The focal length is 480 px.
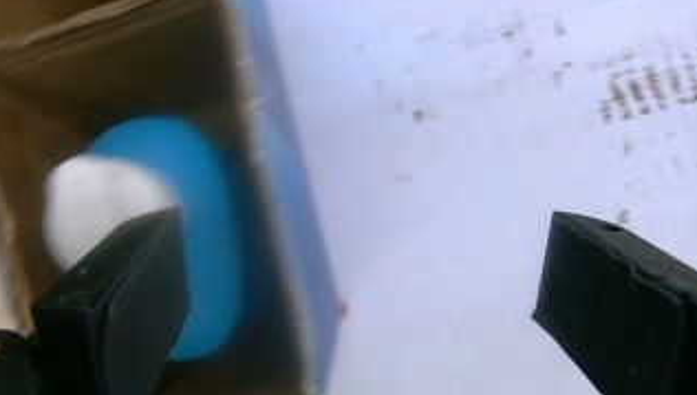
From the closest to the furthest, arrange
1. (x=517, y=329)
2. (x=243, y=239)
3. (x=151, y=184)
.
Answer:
(x=151, y=184) → (x=243, y=239) → (x=517, y=329)

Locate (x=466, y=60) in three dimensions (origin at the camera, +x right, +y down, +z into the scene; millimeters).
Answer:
(74, -86, 314)

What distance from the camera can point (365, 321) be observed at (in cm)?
31.1

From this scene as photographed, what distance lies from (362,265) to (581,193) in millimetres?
145

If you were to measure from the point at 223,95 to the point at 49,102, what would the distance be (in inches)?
4.35

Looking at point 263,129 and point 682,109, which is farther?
point 682,109

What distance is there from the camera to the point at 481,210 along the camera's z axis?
1.026ft

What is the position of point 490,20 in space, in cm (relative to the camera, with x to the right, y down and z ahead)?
(8.9, -11.1, 31.4)

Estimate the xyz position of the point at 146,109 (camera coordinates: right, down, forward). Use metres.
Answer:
(-0.111, -0.049, 0.259)

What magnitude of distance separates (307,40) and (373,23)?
0.044 m

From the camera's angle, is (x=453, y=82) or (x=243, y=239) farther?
(x=453, y=82)

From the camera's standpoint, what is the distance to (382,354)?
312 mm

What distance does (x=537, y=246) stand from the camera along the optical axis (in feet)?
1.025

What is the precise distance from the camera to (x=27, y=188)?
0.562ft

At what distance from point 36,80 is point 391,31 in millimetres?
209

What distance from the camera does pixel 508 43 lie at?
314mm

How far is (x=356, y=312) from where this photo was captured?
311 mm

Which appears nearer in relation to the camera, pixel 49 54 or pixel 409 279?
pixel 49 54

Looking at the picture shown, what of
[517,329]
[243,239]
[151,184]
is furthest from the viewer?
[517,329]

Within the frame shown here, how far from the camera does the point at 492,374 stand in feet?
1.023

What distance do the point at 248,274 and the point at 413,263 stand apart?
16.1 cm

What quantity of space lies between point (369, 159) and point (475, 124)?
2.78 inches

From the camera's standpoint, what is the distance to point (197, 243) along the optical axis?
0.513 ft
